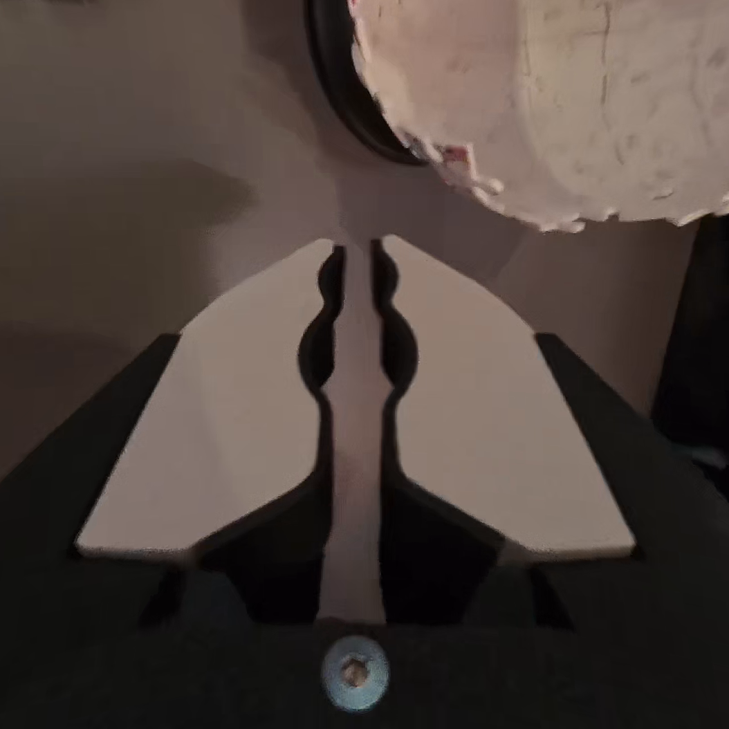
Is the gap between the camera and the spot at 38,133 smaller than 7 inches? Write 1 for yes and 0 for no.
1
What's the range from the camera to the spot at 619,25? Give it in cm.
16.9 centimetres.
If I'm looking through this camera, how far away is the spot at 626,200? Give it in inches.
6.4 inches.
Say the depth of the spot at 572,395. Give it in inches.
3.3 inches.
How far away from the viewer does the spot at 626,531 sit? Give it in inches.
2.7 inches.
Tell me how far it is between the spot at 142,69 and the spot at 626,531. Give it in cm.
14.0 centimetres.
